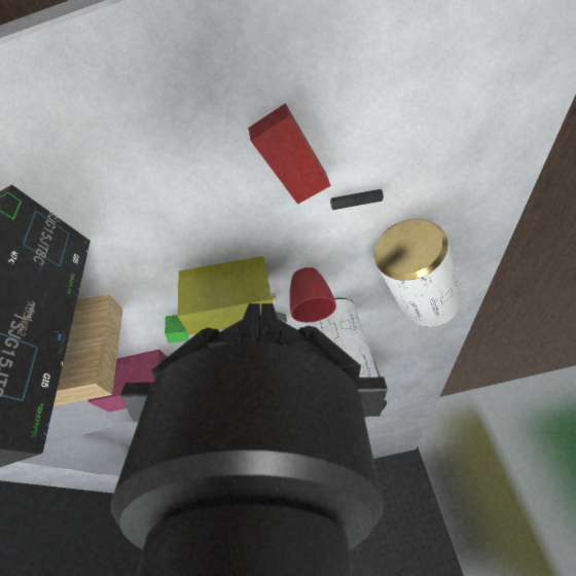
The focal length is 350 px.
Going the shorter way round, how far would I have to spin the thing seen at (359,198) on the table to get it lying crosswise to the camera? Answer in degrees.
5
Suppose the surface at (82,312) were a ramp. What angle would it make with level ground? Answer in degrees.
90
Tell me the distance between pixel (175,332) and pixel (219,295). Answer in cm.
10.2
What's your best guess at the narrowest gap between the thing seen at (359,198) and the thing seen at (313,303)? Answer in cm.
8.0
